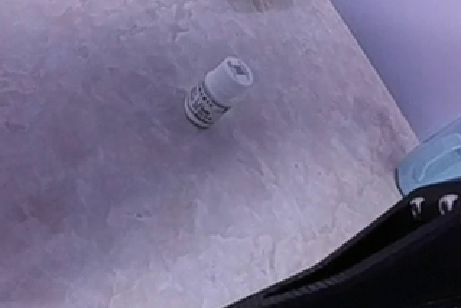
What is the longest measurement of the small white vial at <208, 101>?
roughly 5.7 centimeters

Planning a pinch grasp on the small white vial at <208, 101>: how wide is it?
roughly 2.8 centimeters

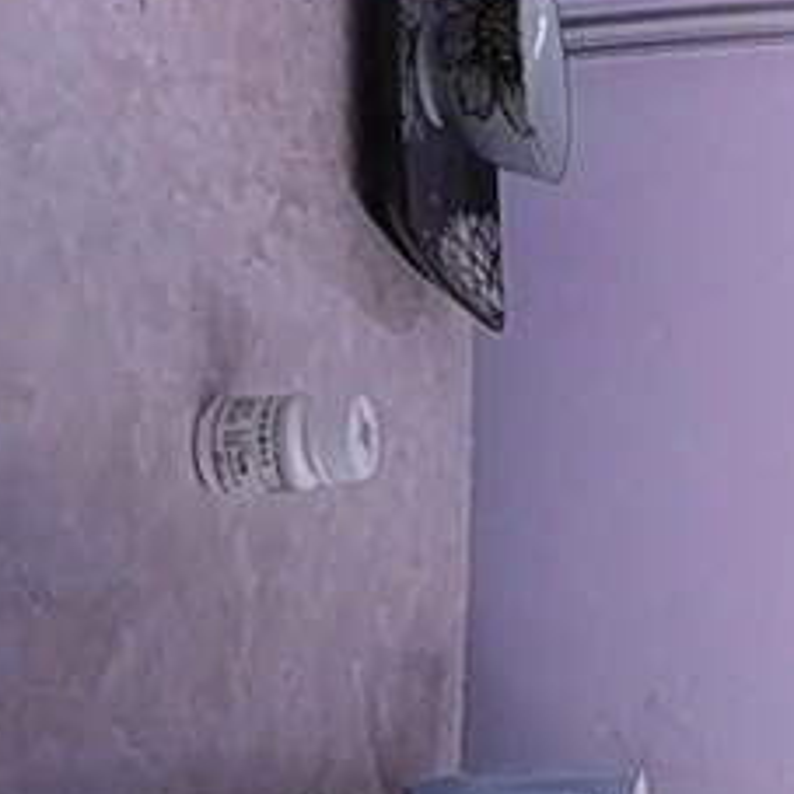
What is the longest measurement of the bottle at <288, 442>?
roughly 5.6 centimeters

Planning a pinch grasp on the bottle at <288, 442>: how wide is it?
roughly 2.8 centimeters

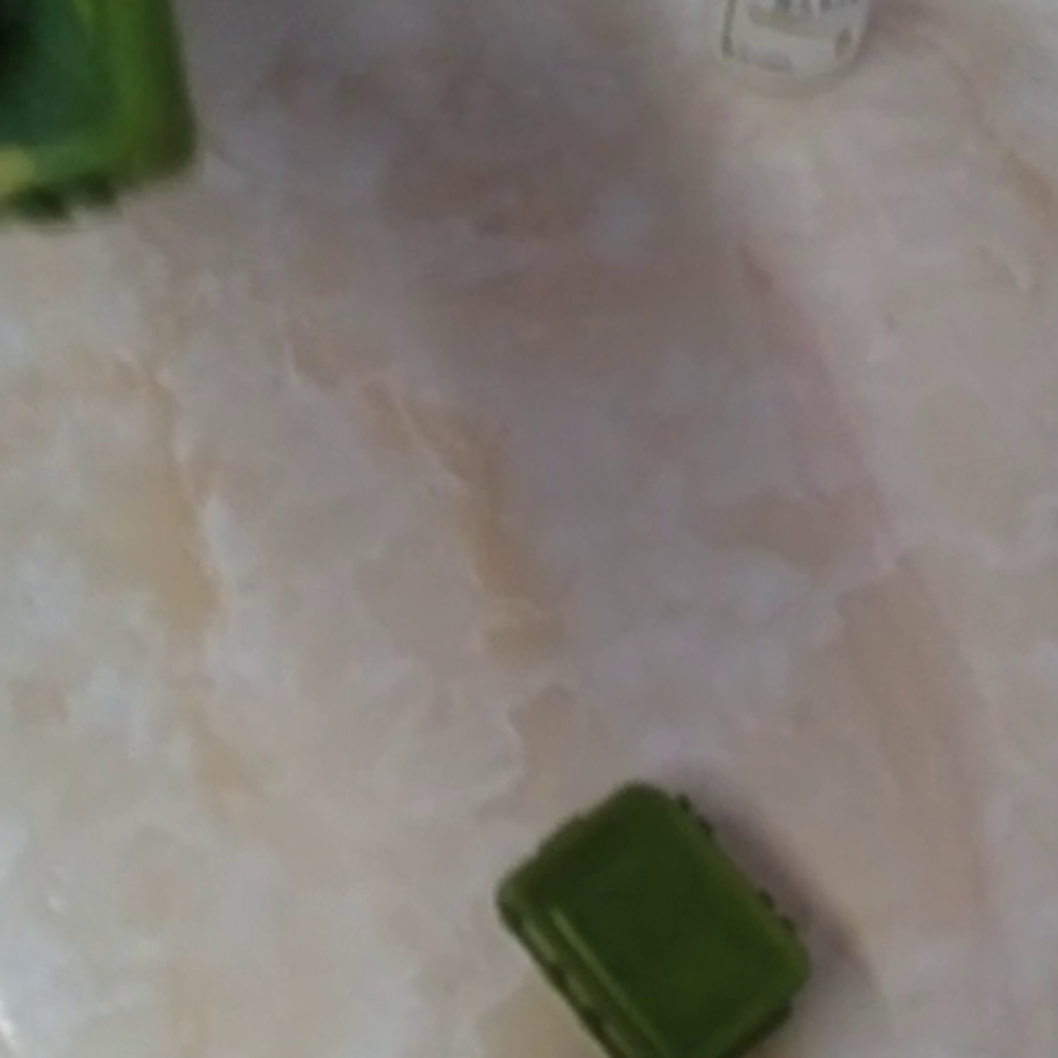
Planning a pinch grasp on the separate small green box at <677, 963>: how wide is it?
roughly 3.9 centimeters

